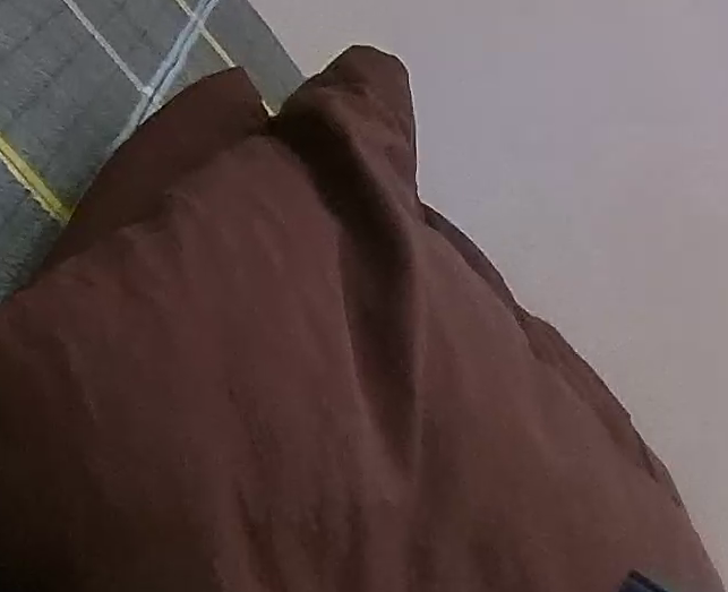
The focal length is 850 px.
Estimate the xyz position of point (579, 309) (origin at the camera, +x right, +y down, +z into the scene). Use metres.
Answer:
(0.164, 0.009, 0.636)

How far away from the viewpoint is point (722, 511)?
74.9 centimetres

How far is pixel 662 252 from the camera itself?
614 mm

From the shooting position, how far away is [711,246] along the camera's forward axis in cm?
61.1

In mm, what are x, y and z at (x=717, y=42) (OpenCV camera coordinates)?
(243, -179, 534)

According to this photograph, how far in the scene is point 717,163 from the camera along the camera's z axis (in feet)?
1.894

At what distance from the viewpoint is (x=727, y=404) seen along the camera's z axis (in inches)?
26.98

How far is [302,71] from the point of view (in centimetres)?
54.0

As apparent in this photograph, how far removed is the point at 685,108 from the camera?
55.7 cm

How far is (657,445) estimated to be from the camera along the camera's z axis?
2.312 feet

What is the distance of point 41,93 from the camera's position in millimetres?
245
